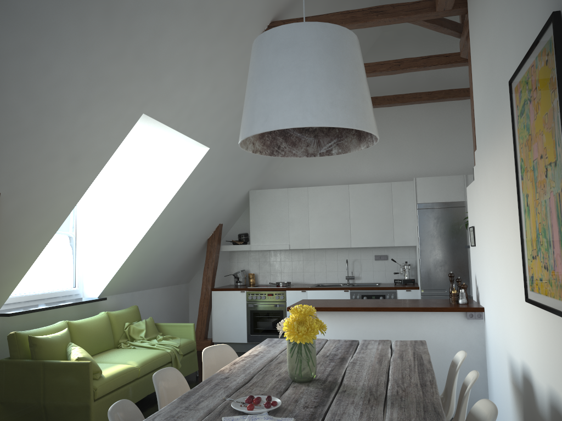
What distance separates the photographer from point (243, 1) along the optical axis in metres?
4.11

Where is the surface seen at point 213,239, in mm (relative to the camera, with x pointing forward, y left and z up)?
(7273, 1005, -431)

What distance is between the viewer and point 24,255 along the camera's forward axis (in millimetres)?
3978

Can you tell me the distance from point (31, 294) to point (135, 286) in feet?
5.03

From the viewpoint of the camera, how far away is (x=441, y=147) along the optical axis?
718 cm

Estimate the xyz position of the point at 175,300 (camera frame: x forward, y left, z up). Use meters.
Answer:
(7.50, 1.62, -1.39)

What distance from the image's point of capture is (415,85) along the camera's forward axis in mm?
7339

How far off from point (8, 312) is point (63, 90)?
2.22 m

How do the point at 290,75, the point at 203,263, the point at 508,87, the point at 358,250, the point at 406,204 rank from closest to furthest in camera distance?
the point at 290,75
the point at 508,87
the point at 406,204
the point at 358,250
the point at 203,263

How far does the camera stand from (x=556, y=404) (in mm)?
2169

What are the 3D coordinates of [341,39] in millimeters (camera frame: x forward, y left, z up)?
(2238, -276, 789)

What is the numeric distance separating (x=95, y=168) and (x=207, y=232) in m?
3.21

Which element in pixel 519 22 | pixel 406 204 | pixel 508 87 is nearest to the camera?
pixel 519 22

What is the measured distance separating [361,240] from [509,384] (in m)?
3.80

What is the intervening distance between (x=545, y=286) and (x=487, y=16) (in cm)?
203

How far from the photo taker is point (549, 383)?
2273mm

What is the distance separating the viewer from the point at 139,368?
4.44 meters

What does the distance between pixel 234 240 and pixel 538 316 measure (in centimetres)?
556

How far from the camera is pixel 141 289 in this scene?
6502 mm

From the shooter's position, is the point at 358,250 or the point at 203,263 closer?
the point at 358,250

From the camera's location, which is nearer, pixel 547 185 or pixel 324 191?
pixel 547 185

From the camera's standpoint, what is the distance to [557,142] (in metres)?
1.90

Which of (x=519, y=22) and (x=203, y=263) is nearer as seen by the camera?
(x=519, y=22)
